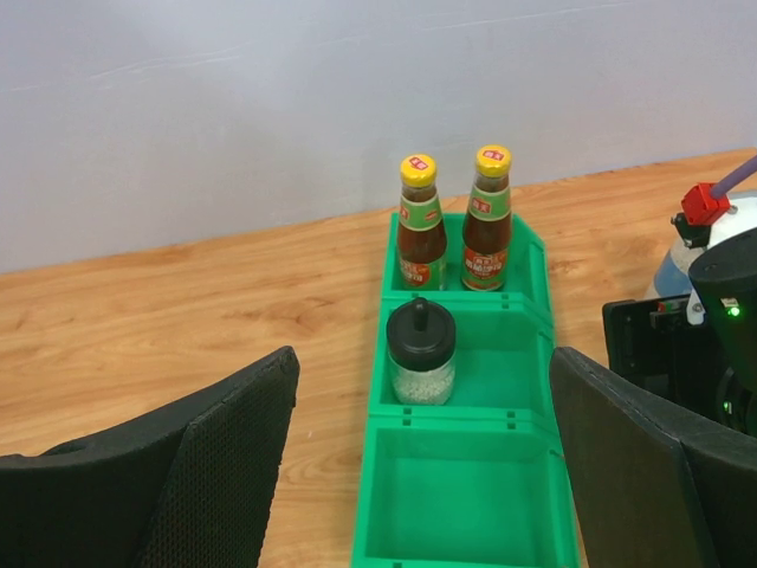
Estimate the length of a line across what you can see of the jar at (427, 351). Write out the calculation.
Physical span ≈ 5.7 cm
Edge pixels: (389, 351), (454, 351)
Span in the image = 454 - 389 = 65 px
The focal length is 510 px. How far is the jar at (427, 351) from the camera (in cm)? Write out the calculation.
Distance from the camera = focal length × physical span / span in the image = 510 × 5.7 / 65 = 44.7 cm
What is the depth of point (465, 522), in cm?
45.9
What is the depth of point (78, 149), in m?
0.54
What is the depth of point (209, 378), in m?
0.55
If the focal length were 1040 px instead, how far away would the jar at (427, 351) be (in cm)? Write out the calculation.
Distance from the camera = focal length × physical span / span in the image = 1040 × 5.7 / 65 = 91.2 cm
